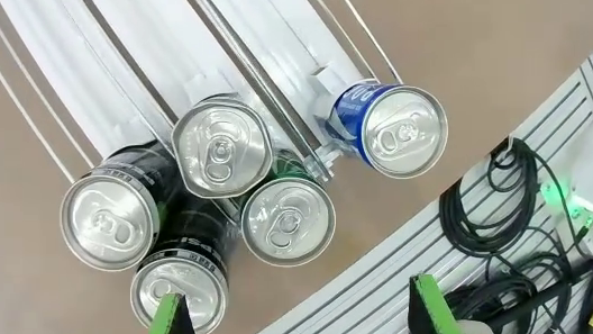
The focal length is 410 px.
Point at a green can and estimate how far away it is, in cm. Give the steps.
Location: (289, 211)
Endpoints: (246, 242), (319, 186)
Apparent size = √((319 - 246)² + (242 - 186)²) = 92 px
True size ≈ 4.9 cm
Distance = focal length × true size / apparent size = 410 × 4.9 / 92 = 21.8 cm
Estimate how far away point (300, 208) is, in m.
0.215
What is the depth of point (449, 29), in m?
0.354
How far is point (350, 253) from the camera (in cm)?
38.0
